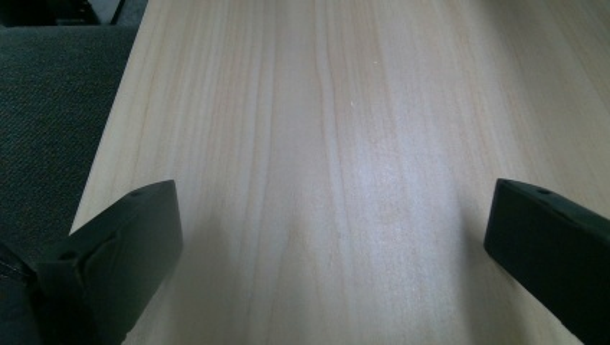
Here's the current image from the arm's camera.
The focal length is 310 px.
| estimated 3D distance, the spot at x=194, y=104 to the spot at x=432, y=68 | 98 millimetres |
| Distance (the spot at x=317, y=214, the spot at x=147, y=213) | 50 millimetres |
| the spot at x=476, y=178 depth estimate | 107 millimetres |
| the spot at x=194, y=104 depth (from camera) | 121 millimetres |
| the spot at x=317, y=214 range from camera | 100 millimetres |
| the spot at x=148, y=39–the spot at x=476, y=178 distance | 146 millimetres |
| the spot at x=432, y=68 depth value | 131 millimetres |
